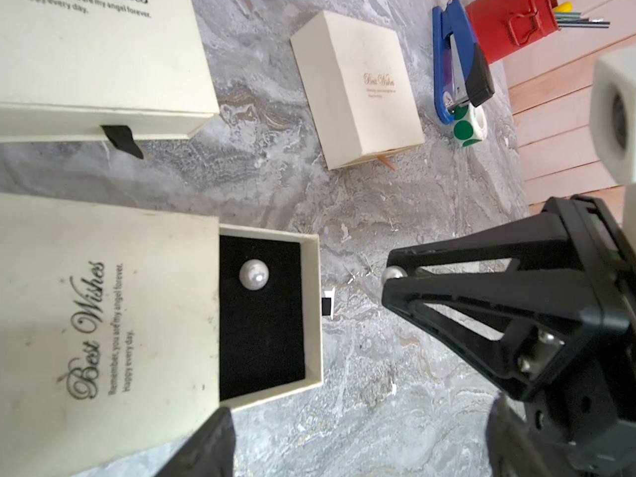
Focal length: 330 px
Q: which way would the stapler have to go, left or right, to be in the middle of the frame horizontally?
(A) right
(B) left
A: (B)
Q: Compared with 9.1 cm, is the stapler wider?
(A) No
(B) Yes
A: (A)
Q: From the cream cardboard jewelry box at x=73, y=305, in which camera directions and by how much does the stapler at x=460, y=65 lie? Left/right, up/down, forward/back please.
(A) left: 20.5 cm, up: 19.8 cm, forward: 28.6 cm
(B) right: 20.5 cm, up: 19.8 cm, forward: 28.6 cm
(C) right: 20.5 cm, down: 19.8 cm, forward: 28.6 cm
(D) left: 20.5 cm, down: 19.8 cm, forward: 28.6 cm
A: (B)
